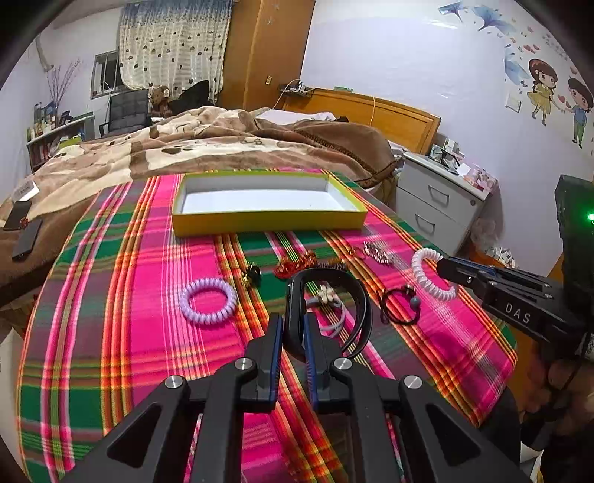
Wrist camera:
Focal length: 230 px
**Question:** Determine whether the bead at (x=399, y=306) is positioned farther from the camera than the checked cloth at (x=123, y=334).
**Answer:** Yes

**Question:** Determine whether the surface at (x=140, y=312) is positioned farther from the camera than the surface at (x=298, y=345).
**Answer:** Yes

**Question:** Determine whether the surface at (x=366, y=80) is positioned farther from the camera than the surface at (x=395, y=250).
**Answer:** Yes

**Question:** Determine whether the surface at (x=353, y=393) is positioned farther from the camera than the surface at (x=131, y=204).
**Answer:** No

